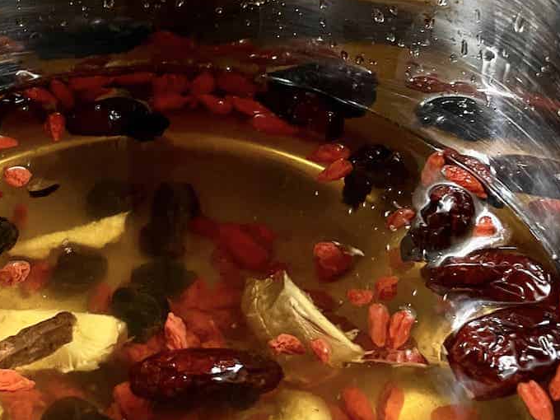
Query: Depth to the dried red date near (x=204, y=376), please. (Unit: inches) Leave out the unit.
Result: 15.9
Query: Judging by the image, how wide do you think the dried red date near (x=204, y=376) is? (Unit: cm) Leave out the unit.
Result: 1.2
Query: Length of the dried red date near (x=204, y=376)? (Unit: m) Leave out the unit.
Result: 0.037
